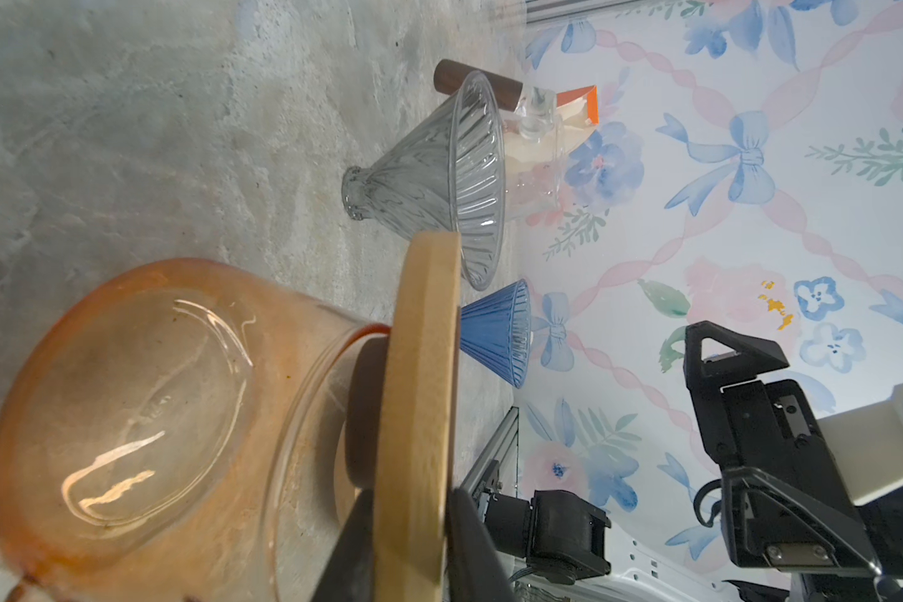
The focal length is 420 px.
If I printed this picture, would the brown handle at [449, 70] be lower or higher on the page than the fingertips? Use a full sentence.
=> The brown handle at [449, 70] is higher in the picture.
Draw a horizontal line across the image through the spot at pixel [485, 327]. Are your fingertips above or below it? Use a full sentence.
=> The fingertips appear below the spot at pixel [485, 327] in the image.
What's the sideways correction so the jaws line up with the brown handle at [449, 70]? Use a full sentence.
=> The TCP must translate sideways to align with the brown handle at [449, 70], by 3.1 cm right.
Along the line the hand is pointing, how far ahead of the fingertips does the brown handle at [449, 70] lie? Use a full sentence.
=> In the pointing direction, the distance still to close between the jaws and the brown handle at [449, 70] is 27.2 cm.
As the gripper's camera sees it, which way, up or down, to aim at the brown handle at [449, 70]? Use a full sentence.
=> In the camera picture, the jaws need to travel toward the brown handle at [449, 70] by going up.
